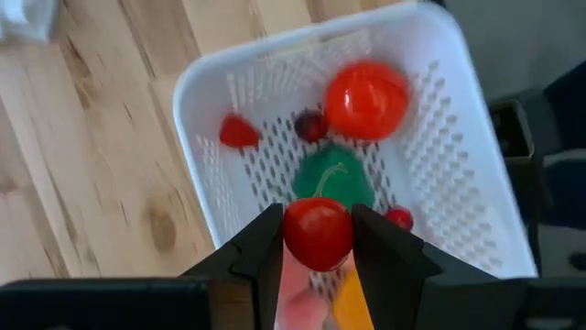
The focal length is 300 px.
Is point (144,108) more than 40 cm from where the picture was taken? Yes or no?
no
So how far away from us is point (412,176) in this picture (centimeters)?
22.5 cm
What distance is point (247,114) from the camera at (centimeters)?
20.9 cm
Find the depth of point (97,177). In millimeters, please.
203 mm
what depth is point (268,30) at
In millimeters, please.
225 mm
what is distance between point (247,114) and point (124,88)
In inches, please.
3.5 in
